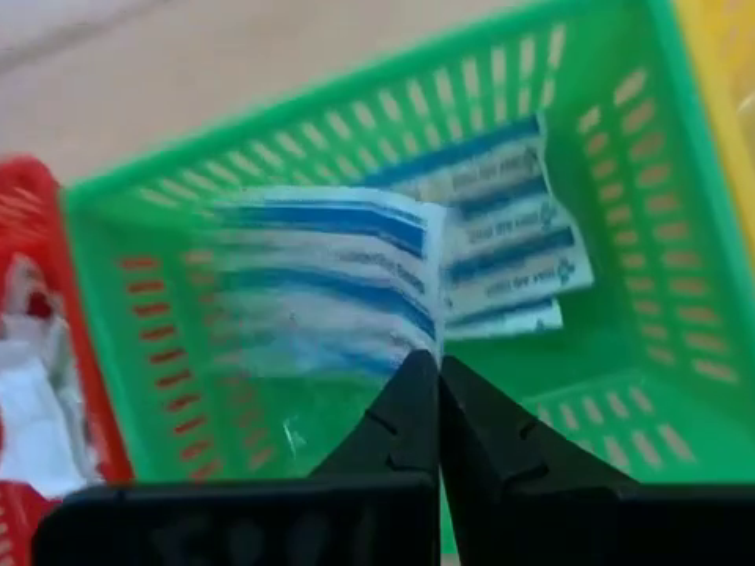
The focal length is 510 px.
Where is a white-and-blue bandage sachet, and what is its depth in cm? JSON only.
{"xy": [329, 250], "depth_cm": 15.5}
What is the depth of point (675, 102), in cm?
10.6
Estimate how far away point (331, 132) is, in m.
0.134
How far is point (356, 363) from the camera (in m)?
0.164
